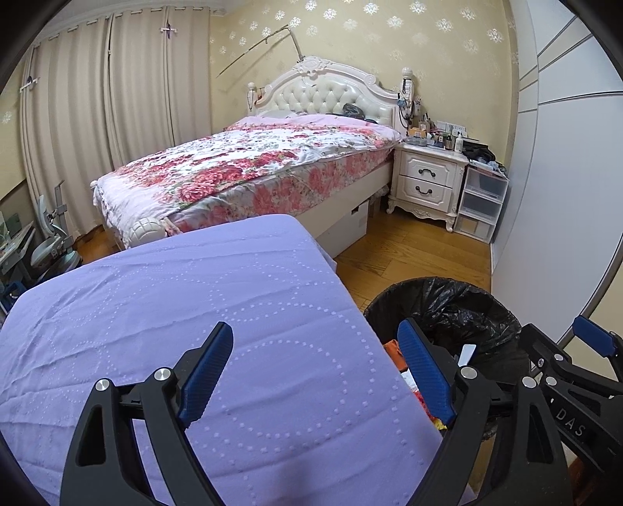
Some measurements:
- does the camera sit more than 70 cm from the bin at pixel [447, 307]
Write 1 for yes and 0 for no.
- 0
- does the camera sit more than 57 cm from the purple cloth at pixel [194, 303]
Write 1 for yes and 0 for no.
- 0
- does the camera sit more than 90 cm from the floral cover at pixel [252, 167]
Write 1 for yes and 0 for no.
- 0
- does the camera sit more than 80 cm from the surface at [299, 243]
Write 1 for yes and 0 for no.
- 0
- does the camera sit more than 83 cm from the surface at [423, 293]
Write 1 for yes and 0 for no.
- 0
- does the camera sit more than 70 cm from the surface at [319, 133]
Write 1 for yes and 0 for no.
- 1
